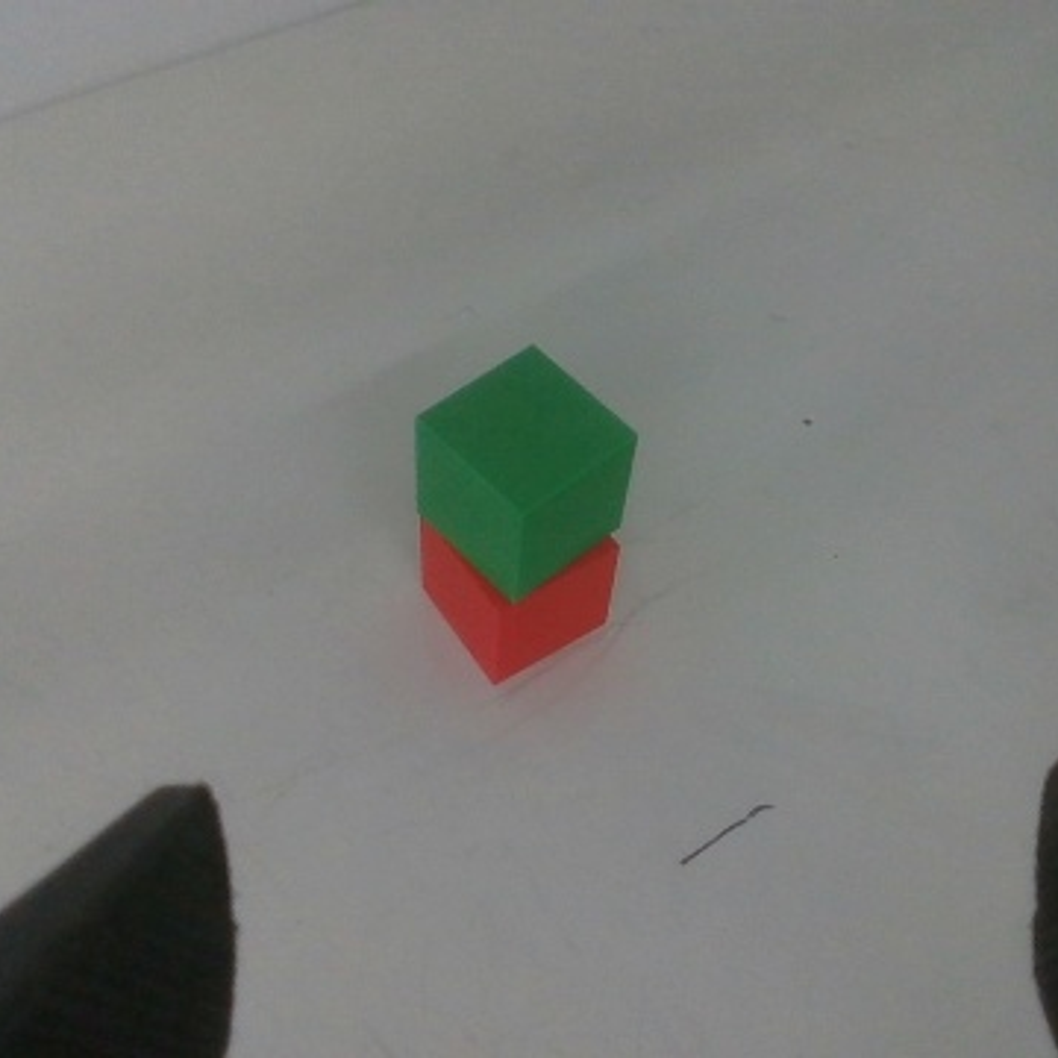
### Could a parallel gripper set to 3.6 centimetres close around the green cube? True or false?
false

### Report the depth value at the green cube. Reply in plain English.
It's roughly 41.2 centimetres from the lens.

